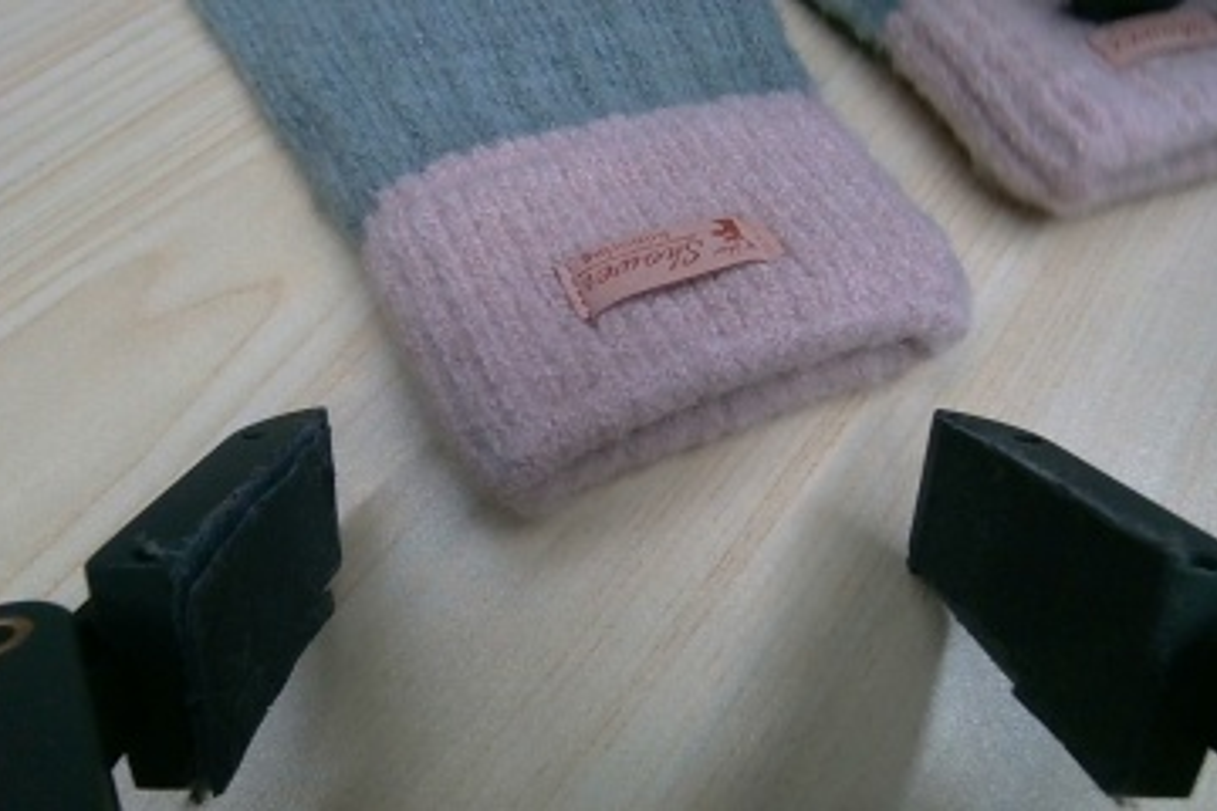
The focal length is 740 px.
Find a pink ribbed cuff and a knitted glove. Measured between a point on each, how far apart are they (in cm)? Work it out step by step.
Pink ribbed cuff: at (573, 397), depth ~ 9.7 cm
Knitted glove: at (569, 150), depth ~ 12.1 cm
Offset across the image ~ 4.1 cm
Depth offset = 12.1 - 9.7 = 2.4 cm
Total distance = sqrt(offset across the image**2 + depth offset**2) = sqrt(4.1**2 + 2.4**2) = 4.8 cm
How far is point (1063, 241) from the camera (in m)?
0.130
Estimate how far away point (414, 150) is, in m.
0.123
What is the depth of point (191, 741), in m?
0.062
